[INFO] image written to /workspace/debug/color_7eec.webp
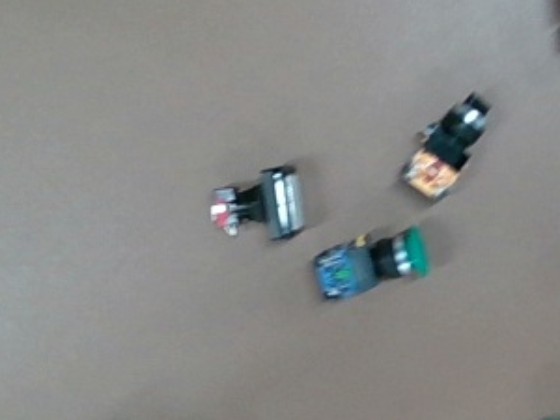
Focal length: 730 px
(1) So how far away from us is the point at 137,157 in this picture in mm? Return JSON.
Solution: {"result_mm": 559}
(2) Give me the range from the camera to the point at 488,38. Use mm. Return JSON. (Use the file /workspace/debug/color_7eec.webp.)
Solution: {"result_mm": 508}
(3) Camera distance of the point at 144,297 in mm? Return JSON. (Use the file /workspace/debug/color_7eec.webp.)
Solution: {"result_mm": 570}
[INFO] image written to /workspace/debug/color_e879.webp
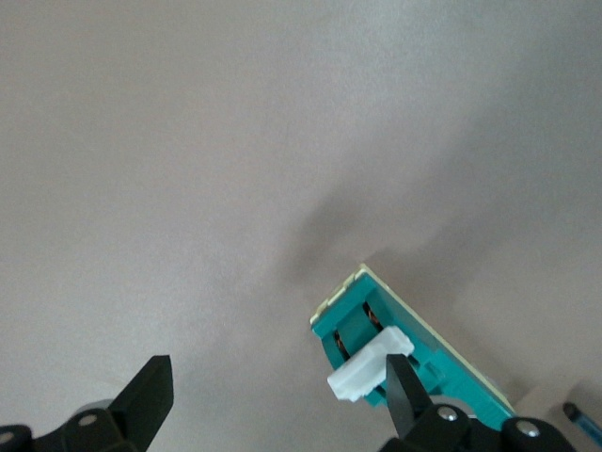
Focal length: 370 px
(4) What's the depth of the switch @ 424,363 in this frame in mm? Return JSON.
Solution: {"result_mm": 169}
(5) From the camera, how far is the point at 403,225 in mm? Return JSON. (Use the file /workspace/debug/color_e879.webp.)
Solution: {"result_mm": 207}
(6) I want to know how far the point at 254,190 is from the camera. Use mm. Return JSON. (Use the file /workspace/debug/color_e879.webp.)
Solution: {"result_mm": 214}
